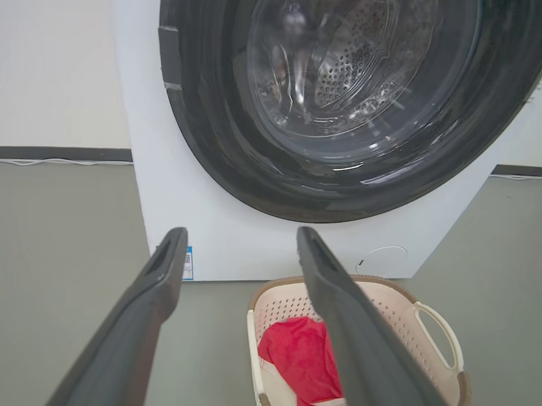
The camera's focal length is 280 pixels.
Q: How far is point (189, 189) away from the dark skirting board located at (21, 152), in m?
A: 0.963
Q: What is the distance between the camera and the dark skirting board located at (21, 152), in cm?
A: 96.8
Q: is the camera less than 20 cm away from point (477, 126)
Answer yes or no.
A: no
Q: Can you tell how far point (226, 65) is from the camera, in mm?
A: 355
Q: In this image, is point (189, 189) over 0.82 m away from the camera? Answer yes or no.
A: no
